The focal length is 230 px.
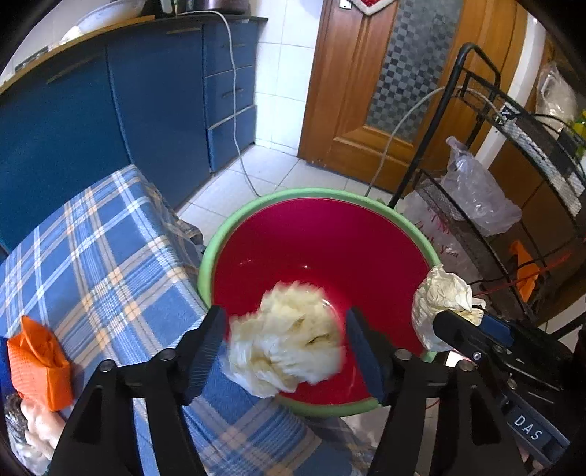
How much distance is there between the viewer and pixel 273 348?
101 mm

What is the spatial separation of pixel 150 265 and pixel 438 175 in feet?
1.596

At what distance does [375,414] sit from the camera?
522 mm

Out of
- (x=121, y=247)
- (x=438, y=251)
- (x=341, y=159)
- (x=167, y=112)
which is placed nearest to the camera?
(x=121, y=247)

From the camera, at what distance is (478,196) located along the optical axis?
27.3 centimetres

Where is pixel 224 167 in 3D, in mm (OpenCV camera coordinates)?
(-334, -438, 1102)

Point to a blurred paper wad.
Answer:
(286, 341)

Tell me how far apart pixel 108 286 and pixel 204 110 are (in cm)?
85.3

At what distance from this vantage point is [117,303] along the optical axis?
0.460 ft

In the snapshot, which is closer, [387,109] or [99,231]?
[99,231]

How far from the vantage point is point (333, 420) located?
0.846ft

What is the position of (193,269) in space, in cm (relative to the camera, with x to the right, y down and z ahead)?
(-8.8, 1.8, 19.8)

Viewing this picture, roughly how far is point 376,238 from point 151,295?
0.263 metres

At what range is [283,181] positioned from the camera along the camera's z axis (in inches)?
43.06

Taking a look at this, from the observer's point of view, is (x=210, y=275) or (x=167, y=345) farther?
(x=210, y=275)

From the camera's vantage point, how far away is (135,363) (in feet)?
0.389

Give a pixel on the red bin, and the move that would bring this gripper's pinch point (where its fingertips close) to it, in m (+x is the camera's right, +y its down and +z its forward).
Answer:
(322, 238), offset (0.050, -0.051, 0.189)

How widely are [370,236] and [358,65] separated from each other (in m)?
0.855

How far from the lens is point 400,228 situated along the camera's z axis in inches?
9.65
